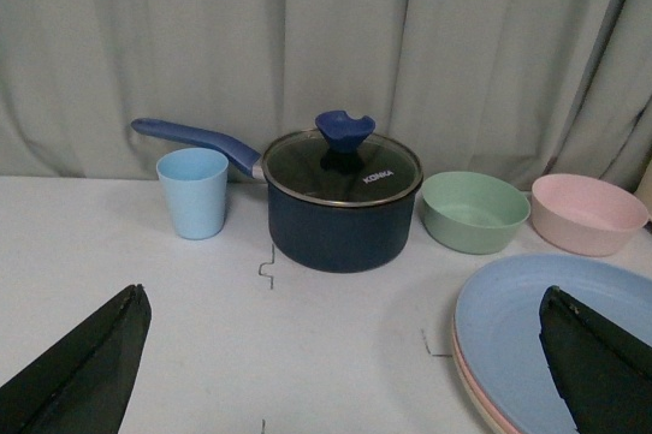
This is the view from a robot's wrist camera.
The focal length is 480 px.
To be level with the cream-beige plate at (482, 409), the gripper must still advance 13.9 cm.
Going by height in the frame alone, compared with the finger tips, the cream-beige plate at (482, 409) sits lower.
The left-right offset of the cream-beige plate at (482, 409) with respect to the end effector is 12.9 cm to the right.
